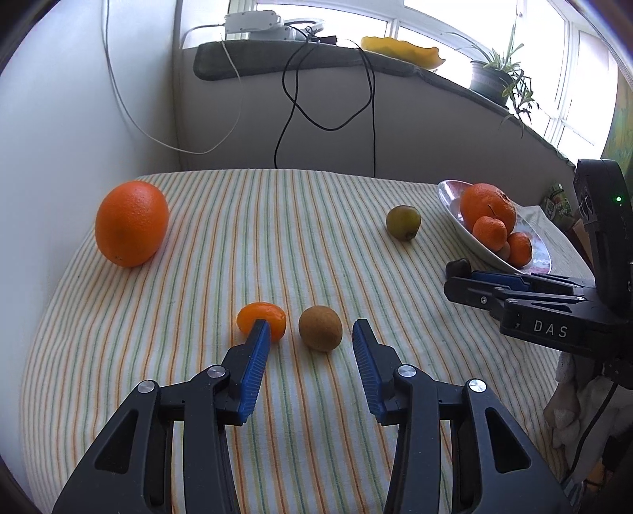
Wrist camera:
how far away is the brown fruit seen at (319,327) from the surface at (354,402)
roughly 4.6cm
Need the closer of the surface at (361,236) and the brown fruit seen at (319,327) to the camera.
the brown fruit seen at (319,327)
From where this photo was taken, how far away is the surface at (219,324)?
roughly 14.0cm
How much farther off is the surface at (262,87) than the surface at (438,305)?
roughly 17.9cm
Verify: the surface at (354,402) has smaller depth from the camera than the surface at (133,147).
yes
